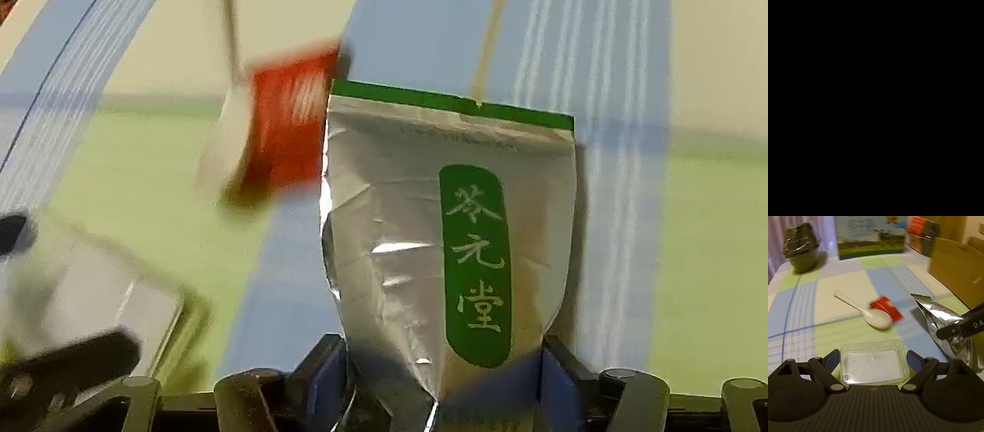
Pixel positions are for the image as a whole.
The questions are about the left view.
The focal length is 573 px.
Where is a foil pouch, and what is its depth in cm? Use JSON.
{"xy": [447, 234], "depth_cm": 13.0}
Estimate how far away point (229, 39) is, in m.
0.272
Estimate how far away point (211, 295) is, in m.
0.209
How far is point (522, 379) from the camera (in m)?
0.123
